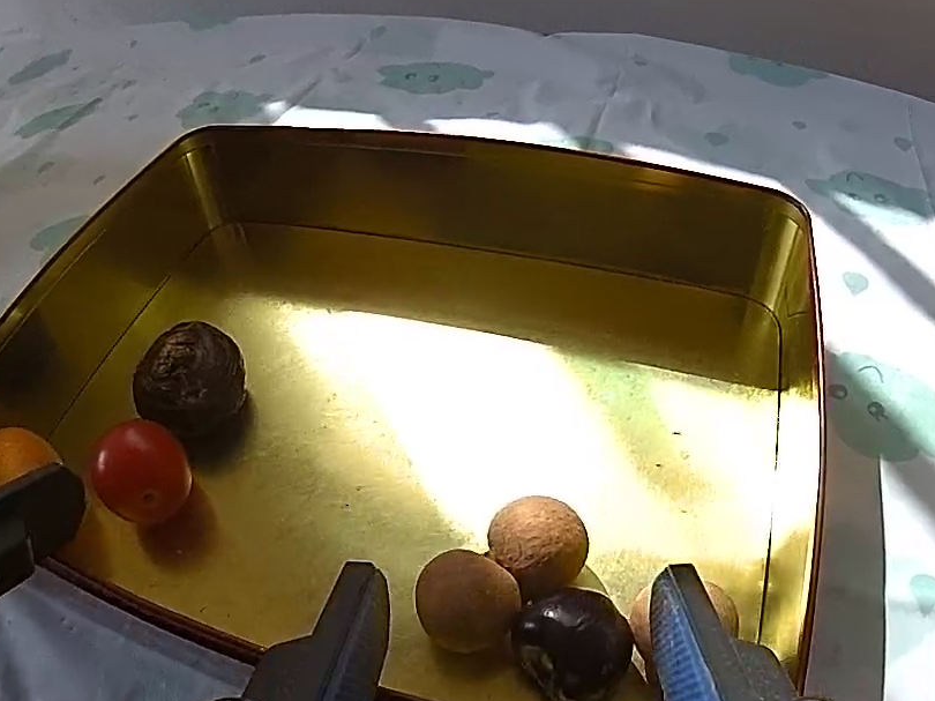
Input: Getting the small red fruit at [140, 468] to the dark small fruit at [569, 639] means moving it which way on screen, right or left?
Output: right
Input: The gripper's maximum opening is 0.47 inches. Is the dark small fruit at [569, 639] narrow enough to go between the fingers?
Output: nope
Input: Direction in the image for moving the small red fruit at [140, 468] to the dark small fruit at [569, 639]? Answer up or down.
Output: down
